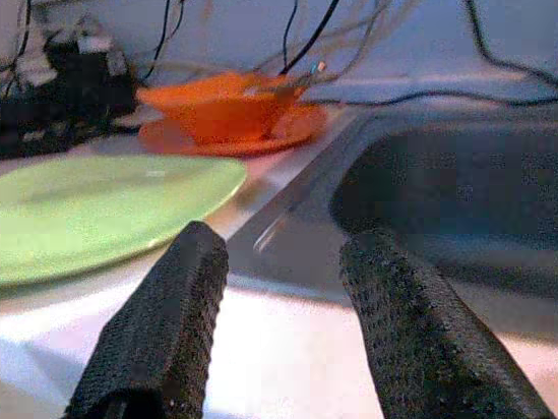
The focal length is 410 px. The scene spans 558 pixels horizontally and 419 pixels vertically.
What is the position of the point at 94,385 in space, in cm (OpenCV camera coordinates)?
(-2.8, 2.6, 5.9)

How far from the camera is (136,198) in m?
0.323

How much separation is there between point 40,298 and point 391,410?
20.0 centimetres

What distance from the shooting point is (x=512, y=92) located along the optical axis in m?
0.517

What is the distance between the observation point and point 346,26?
56.1cm

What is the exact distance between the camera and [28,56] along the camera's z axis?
621 mm

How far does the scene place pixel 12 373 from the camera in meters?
0.194

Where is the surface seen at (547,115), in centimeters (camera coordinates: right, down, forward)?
(29.7, -10.4, 46.6)

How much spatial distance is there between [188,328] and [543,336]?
0.148 m

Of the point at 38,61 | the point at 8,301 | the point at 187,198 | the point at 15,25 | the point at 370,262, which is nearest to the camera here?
the point at 370,262

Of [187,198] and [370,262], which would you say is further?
[187,198]

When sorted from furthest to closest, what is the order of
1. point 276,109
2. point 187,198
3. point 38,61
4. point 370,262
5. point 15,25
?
1. point 15,25
2. point 38,61
3. point 276,109
4. point 187,198
5. point 370,262

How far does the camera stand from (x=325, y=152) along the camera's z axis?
1.352ft

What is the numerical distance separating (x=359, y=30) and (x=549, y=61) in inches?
9.06

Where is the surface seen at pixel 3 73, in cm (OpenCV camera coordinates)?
(-48.5, -23.9, 69.7)

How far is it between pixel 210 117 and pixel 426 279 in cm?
35.5

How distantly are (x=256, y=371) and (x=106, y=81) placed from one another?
2.077ft

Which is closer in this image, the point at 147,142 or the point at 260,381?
the point at 260,381

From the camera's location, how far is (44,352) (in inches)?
7.04

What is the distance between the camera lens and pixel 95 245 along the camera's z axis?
25.1 centimetres

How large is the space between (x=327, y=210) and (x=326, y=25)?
0.373m

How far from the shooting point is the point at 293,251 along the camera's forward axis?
0.767ft

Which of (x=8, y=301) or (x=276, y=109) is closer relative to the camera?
(x=8, y=301)
